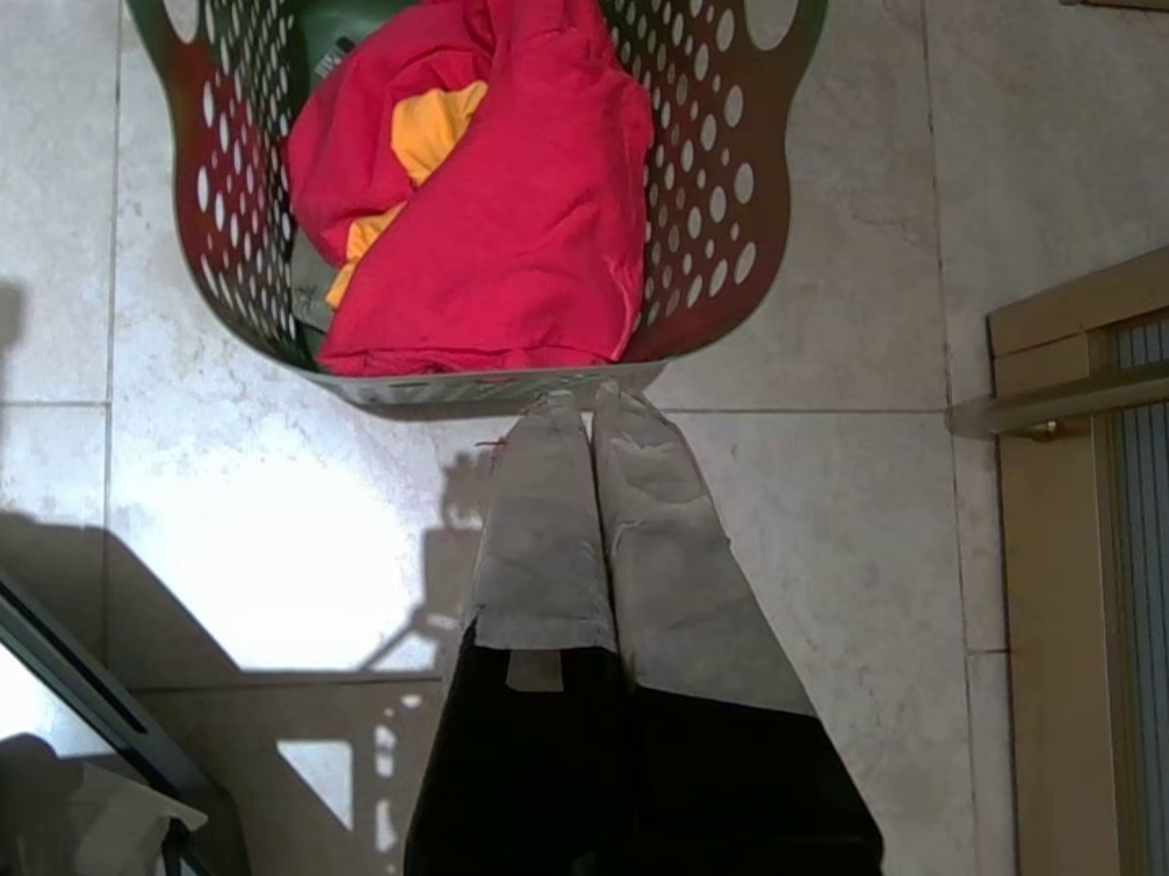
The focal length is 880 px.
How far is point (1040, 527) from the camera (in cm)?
71.9
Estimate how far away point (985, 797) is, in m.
0.736
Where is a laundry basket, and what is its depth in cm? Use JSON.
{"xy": [279, 4], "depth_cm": 60.6}
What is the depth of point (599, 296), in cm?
55.7
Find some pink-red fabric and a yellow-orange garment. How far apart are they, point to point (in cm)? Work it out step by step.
Pink-red fabric: pixel (496, 283), depth ≈ 53.4 cm
Yellow-orange garment: pixel (431, 117), depth ≈ 56.9 cm
Gap across the image ≈ 12.3 cm
Depth gap = 56.9 − 53.4 = 3.5 cm
Straight-line distance = √(gap across the image² + depth gap²) = √(12.3² + 3.5²) = 12.8 cm
